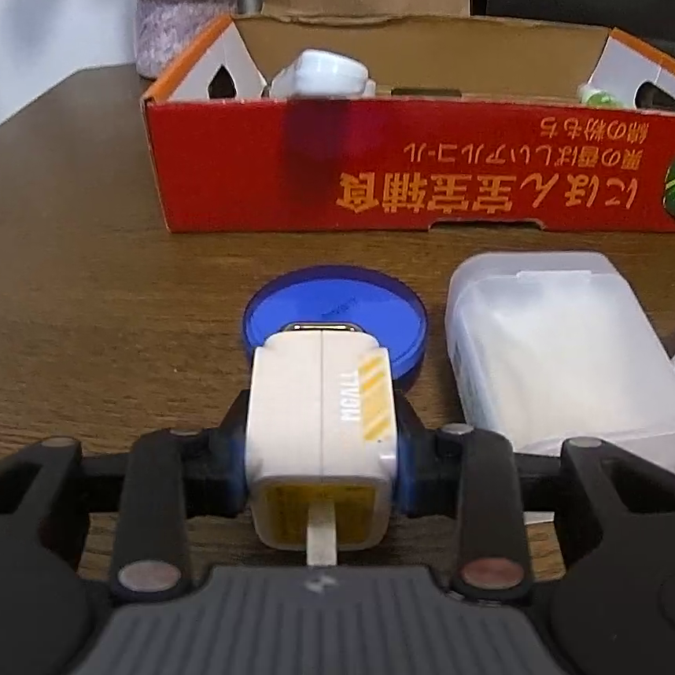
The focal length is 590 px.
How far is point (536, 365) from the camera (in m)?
0.162
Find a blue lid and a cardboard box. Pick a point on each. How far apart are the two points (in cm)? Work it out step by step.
Blue lid: at (363, 297), depth ≈ 22.7 cm
Cardboard box: at (512, 145), depth ≈ 26.2 cm
Offset across the image ≈ 10.0 cm
Depth offset = 26.2 − 22.7 = 3.5 cm
Straight-line distance = √(offset across the image² + depth offset²) = √(10.0² + 3.5²) = 10.6 cm
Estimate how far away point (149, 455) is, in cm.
9.0
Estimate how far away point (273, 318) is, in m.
0.218
